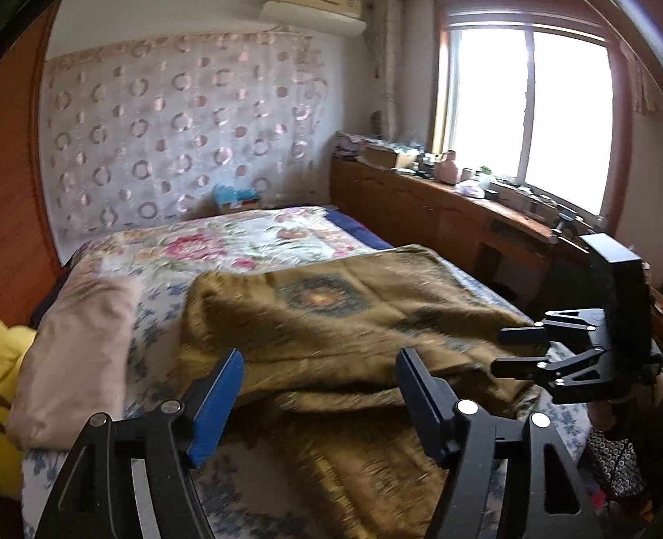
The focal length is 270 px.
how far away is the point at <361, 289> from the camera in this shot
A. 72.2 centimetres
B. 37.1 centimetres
B.
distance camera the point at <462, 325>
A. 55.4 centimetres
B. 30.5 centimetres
B.
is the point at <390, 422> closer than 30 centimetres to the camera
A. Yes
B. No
A.
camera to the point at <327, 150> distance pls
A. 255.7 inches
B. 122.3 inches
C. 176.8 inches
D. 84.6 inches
D.
